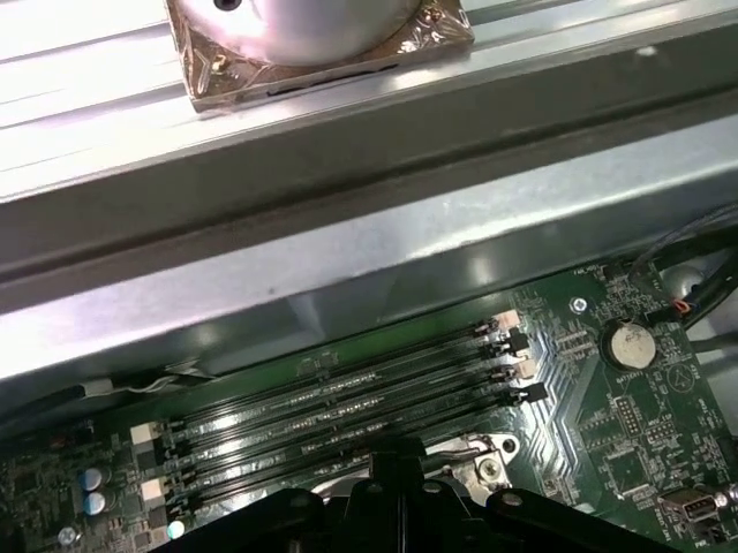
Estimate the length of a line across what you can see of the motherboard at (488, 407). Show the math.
Actual size ≈ 26.0 cm
Opposite edges: (117, 409), (718, 406)
Size in the image = √((718 − 117)² + (409 − 406)²) = 601 px
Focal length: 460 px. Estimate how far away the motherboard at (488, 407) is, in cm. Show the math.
Depth = focal length × actual size ÷ size in the image = 460 × 26.0 ÷ 601 = 19.9 cm
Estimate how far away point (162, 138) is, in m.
0.241
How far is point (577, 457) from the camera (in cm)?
19.3
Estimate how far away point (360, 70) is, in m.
0.250
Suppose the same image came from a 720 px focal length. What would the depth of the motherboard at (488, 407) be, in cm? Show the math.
Depth = focal length × actual size ÷ size in the image = 720 × 26.0 ÷ 601 = 31.1 cm
